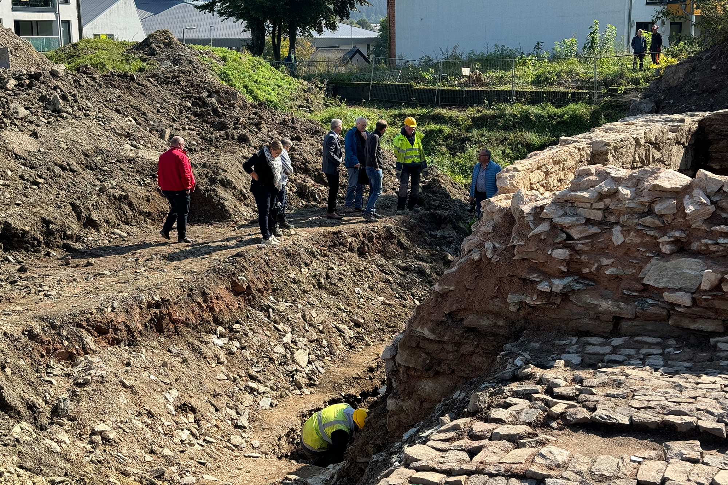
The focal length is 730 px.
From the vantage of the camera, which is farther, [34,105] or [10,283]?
[34,105]

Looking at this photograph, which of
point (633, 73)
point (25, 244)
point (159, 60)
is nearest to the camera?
point (25, 244)

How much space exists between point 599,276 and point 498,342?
1.01 m

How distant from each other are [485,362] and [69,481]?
11.7 feet

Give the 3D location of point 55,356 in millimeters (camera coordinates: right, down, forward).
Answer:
(-2950, 1091, 7004)

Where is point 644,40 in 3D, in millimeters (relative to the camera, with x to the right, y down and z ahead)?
(8578, -6179, 22375)

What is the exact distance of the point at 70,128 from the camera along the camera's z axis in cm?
1173

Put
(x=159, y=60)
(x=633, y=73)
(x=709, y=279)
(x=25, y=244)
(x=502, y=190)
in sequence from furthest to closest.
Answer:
(x=633, y=73) → (x=159, y=60) → (x=25, y=244) → (x=502, y=190) → (x=709, y=279)

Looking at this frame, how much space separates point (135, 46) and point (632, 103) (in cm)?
1151

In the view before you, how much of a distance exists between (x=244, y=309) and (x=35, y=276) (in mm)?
2453

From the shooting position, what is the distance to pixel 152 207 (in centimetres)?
1082

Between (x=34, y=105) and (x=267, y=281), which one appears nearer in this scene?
(x=267, y=281)

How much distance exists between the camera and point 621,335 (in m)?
5.69

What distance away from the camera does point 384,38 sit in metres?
61.1

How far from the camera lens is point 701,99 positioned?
15578mm

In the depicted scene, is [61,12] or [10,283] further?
[61,12]

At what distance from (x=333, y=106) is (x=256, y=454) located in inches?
544

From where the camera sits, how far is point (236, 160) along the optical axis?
1225 centimetres

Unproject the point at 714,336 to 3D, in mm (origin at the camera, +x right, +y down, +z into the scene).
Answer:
(2578, 694, 5383)

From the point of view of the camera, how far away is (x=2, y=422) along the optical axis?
6211mm

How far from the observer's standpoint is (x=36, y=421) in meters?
6.38

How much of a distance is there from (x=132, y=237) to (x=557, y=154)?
5820 millimetres

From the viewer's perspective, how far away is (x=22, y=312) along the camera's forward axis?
7.38 metres
